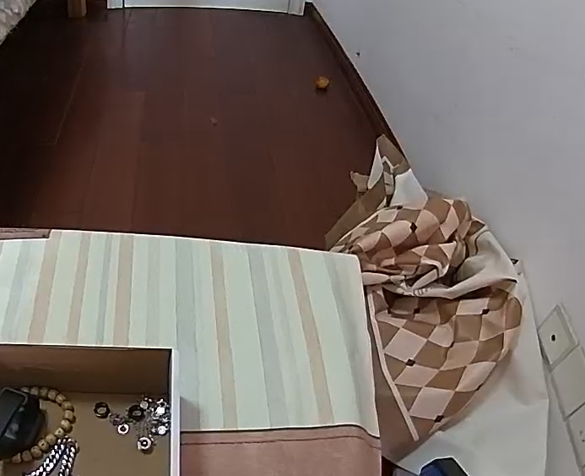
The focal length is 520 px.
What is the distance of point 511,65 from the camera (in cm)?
93.6

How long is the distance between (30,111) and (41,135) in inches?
6.70

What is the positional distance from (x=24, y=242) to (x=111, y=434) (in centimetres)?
25.4

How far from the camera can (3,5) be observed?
1080 millimetres

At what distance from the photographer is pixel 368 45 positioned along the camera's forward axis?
1.723m

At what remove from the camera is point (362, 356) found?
51.5 centimetres

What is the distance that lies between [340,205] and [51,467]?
3.692 ft

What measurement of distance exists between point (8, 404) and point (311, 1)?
2449 millimetres

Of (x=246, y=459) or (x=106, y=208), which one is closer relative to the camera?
(x=246, y=459)

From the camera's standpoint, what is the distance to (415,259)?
34.88 inches

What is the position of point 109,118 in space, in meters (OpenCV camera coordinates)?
(-0.549, -0.380, 1.510)

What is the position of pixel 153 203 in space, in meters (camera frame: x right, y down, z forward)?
(-0.344, -0.090, 1.266)

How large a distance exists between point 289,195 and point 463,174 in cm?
46.5

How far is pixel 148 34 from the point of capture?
2.036m

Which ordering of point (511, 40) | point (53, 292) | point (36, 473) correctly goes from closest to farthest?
point (36, 473), point (53, 292), point (511, 40)

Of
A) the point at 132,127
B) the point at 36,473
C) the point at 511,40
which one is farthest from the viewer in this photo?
the point at 132,127

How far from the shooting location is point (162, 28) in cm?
209.4

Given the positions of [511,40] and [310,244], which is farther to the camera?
[310,244]

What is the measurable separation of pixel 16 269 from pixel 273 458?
32.6 centimetres

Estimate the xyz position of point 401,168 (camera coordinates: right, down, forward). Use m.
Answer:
(0.240, -0.154, 1.120)

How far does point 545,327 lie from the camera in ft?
2.727

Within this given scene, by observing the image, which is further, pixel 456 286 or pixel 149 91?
pixel 149 91

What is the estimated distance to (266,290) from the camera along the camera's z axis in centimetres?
53.0
